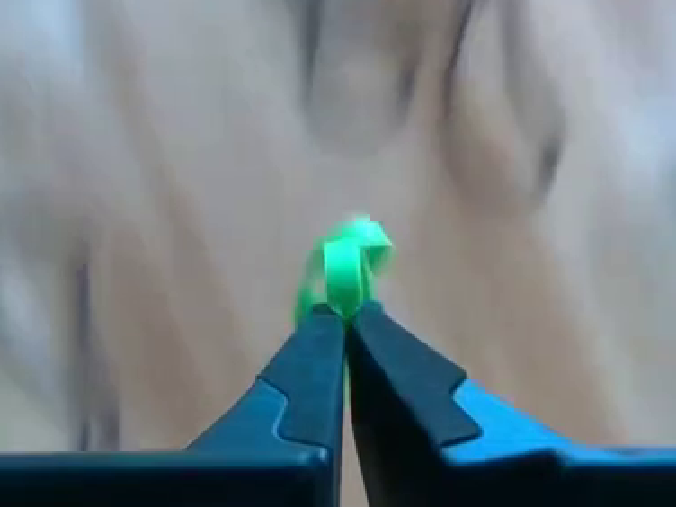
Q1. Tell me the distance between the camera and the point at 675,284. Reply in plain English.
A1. It's 227mm away.

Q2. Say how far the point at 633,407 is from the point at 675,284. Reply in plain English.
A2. Approximately 48mm.

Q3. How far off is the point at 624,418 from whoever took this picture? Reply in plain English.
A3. The depth is 219mm.

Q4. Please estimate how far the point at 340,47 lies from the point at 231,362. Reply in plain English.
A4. They're about 109mm apart.

